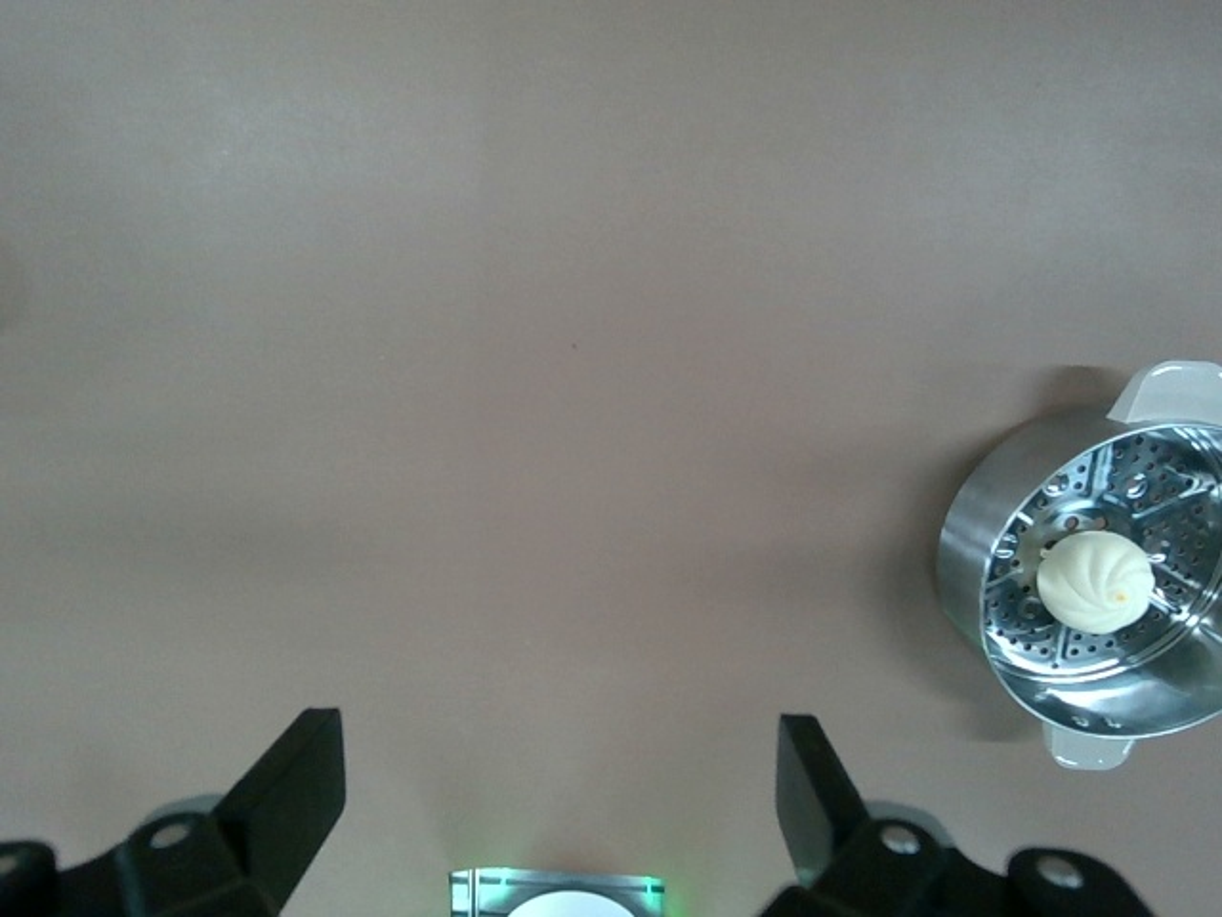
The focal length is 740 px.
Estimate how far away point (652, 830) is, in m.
0.66
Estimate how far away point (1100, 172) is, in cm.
51.3
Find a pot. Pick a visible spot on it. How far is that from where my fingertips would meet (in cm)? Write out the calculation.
Where the fingertips would meet: at (567, 730), depth ≈ 16.4 cm
Pot: at (1131, 469), depth ≈ 56.6 cm
Ahead = object depth - fingertip depth = 56.6 - 16.4 = 40.2 cm
Right of the fingertips ≈ 40.9 cm
Down from the fingertips ≈ -5.4 cm
Total distance = √(ahead² + right² + down²) = √(40.2² + 40.9² + (-5.4)²) = 57.6 cm
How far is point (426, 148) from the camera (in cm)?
51.0
